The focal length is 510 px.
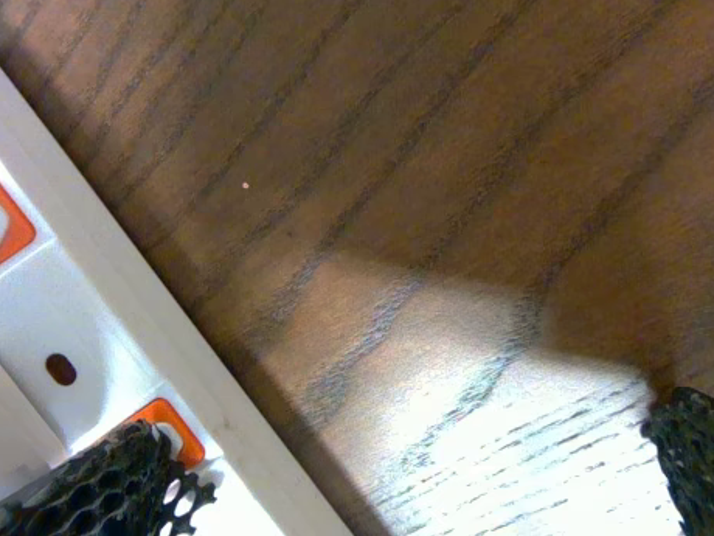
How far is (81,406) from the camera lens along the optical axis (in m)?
0.102

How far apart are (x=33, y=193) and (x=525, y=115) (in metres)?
0.096

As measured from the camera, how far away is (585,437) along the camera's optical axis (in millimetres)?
100

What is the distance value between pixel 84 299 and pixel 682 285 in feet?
0.372

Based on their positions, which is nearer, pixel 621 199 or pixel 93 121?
pixel 621 199

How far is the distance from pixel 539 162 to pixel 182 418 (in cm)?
8.5

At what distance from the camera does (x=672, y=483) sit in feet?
0.284

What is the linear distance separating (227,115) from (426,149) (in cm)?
4.2

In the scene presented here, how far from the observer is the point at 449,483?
0.366 ft

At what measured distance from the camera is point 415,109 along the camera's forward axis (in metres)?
0.094

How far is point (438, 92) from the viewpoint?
0.092m

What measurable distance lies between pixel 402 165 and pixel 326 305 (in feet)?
0.111

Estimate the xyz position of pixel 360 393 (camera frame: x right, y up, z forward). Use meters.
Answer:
(0.001, -0.028, 0.112)

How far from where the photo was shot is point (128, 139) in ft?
0.369

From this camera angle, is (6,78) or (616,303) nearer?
(616,303)

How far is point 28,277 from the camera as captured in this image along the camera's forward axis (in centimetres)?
10.1

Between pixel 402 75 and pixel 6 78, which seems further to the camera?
pixel 6 78

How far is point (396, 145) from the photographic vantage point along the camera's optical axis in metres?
0.096

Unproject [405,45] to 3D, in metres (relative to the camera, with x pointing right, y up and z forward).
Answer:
(0.009, 0.041, 0.091)

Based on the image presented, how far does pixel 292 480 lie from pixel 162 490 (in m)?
0.029

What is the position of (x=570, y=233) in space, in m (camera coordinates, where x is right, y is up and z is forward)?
(0.040, 0.006, 0.091)
